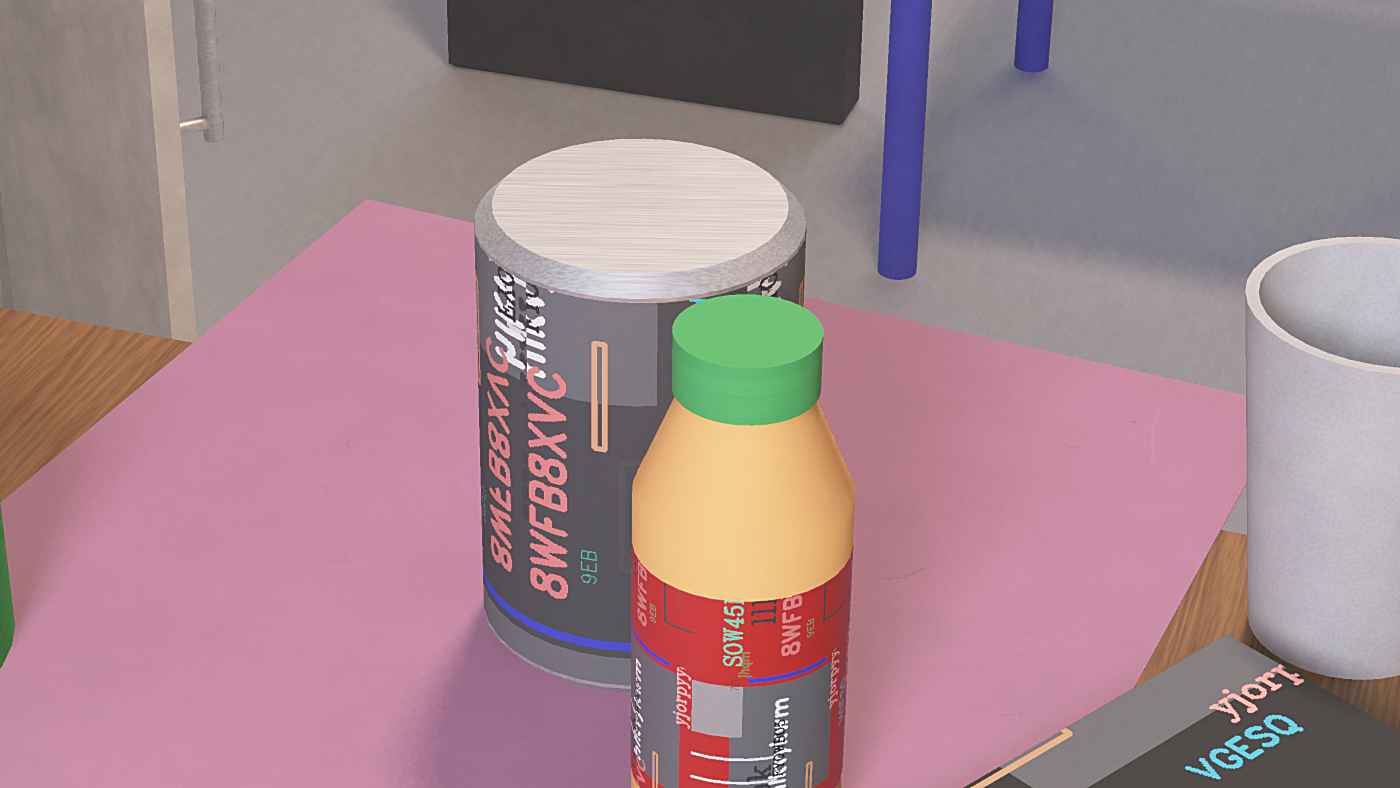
**I'd like the distance from the camera to the surface at [975, 278].**
From where the picture was taken, the surface at [975, 278] is about 7.1 ft away.

**Now find how far the bottle at [741, 560] is from the surface at [975, 278].**
A string stretched from the surface at [975, 278] to the bottle at [741, 560] would measure 5.2 ft.

**Can you see whether the surface at [151, 294] or the surface at [280, 187] is farther from the camera?**
In this photo, of the surface at [151, 294] and the surface at [280, 187], the more distant one is the surface at [280, 187].

**Is the surface at [1171, 56] more in the foreground than the bottle at [741, 560]? Return a boolean.**
False

**How much farther away does the surface at [414, 29] sit than the can at [598, 367]?**
The front-to-back separation from the can at [598, 367] back to the surface at [414, 29] is 6.1 ft.

**Would you say the surface at [50, 534] is behind the surface at [0, 198], depth-wise, from the camera's view? Return a boolean.**
False

**I need the actual distance from the surface at [1171, 56] to the can at [598, 367], not the on-screen one.**
A string stretched from the surface at [1171, 56] to the can at [598, 367] would measure 6.3 ft.

